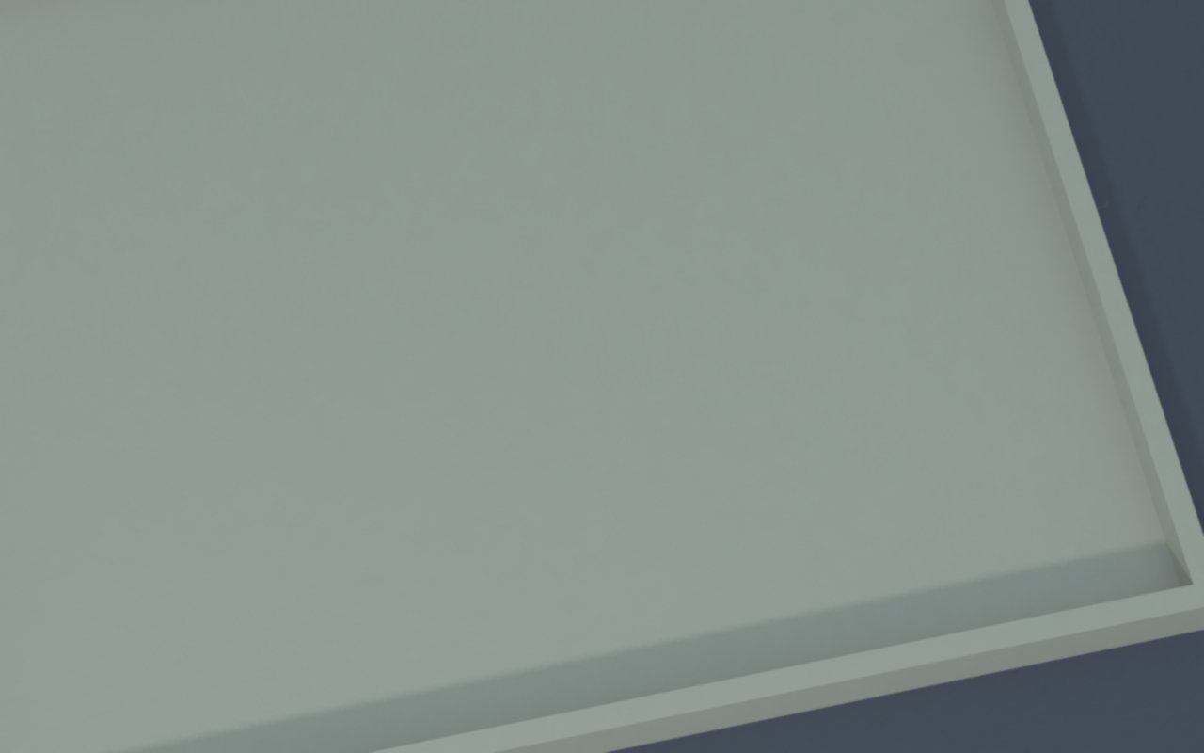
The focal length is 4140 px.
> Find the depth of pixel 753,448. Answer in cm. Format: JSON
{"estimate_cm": 79.5}
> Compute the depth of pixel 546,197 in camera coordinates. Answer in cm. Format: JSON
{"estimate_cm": 81.8}
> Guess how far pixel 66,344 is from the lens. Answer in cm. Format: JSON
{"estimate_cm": 79.8}
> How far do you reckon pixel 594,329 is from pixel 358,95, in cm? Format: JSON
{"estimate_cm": 7.0}
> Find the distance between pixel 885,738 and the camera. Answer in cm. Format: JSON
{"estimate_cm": 77.3}
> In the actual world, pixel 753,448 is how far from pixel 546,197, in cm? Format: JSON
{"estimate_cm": 6.7}
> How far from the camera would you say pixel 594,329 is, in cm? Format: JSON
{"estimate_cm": 80.5}
